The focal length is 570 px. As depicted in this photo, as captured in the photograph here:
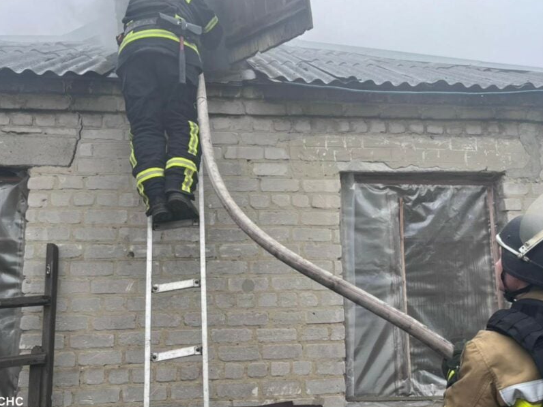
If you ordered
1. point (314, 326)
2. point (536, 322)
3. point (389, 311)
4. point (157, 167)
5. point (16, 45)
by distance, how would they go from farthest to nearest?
point (16, 45) → point (314, 326) → point (157, 167) → point (389, 311) → point (536, 322)

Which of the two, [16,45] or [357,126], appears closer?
[357,126]

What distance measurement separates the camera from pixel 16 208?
151 inches

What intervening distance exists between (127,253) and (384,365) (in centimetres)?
193

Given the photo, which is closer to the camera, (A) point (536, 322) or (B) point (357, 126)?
(A) point (536, 322)

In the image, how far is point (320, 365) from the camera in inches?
148

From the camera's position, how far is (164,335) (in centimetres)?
364

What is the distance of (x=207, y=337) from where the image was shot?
336 cm

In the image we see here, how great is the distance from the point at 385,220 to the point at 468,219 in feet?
2.06

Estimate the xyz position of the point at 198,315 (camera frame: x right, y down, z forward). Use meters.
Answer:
(-0.47, 0.72, 3.69)

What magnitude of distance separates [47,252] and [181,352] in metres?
1.12

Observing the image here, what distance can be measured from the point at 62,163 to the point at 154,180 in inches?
40.5

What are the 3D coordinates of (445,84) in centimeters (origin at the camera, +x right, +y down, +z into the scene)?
(123, -84, 406)

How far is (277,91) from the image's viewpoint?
13.3ft

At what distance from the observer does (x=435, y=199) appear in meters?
4.27

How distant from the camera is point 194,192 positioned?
10.9 ft

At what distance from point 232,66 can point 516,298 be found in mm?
2744

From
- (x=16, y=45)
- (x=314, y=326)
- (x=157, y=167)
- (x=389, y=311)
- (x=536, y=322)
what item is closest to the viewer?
(x=536, y=322)

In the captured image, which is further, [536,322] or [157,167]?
[157,167]

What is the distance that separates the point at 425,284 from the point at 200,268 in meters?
1.68

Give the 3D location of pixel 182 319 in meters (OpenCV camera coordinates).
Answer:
(-0.57, 0.74, 3.67)

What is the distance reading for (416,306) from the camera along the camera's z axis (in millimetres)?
4105

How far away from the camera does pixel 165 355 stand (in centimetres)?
312
